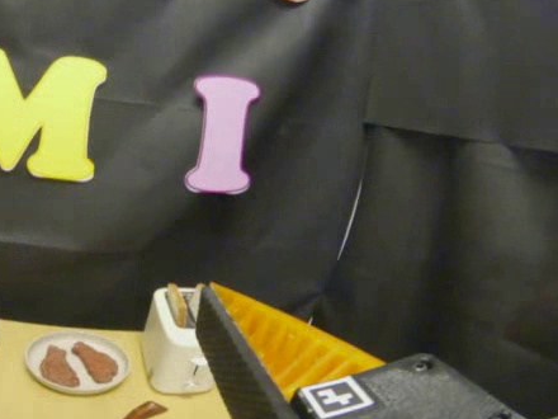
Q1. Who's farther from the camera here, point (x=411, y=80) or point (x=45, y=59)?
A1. point (x=411, y=80)

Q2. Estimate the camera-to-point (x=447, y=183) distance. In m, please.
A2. about 0.962 m

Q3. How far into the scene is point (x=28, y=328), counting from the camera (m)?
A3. about 0.717 m

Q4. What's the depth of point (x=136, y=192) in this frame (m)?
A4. about 0.870 m

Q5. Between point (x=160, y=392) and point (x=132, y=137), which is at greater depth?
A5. point (x=132, y=137)

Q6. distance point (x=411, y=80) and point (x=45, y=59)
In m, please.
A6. about 0.935 m

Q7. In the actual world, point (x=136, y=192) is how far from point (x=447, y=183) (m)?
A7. about 0.753 m

